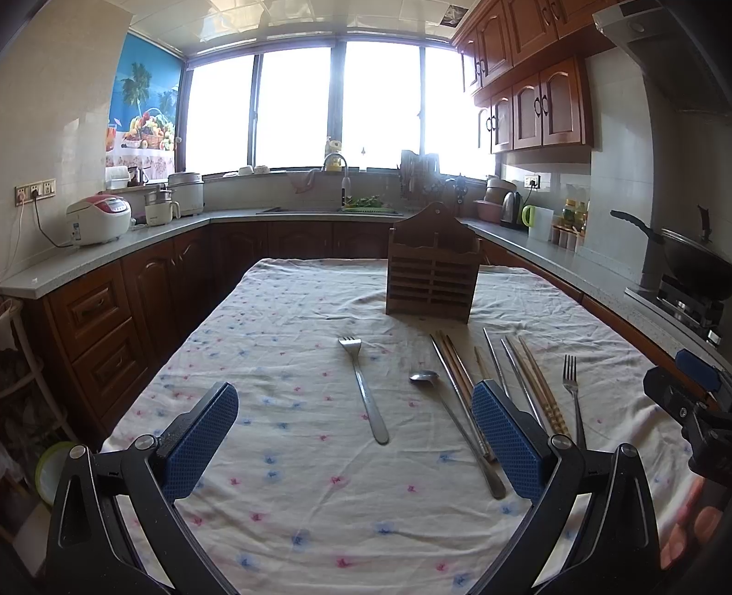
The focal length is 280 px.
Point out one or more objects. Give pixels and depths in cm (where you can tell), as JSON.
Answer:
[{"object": "stove", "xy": [683, 306]}, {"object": "wooden utensil holder", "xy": [431, 270], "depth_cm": 43.9}, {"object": "fork", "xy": [364, 389], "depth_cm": 29.5}, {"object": "white floral cloth", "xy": [297, 459], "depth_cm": 20.2}, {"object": "kettle", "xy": [509, 209], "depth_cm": 147.9}, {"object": "rice cooker", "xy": [97, 218]}]

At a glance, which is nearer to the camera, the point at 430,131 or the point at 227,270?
the point at 227,270

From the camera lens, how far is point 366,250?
1495mm

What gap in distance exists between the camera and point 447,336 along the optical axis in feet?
1.342

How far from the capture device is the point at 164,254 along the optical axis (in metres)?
1.021

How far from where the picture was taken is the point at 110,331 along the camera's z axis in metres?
0.694

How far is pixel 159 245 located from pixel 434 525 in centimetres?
131.1

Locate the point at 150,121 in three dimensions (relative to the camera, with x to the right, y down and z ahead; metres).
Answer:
(-1.567, -1.308, 1.331)

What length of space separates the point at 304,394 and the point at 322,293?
28.8 cm

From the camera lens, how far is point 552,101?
0.866 meters

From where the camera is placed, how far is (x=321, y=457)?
8.15 inches

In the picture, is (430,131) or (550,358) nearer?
(550,358)

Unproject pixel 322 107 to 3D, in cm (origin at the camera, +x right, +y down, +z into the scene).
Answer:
(-31.7, -147.9, 183.9)

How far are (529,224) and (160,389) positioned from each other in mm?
1440

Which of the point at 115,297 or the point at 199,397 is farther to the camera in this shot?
the point at 115,297

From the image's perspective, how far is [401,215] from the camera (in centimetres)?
149.4

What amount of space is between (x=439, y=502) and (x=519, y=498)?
0.226 ft

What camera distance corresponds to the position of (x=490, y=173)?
2.003 meters
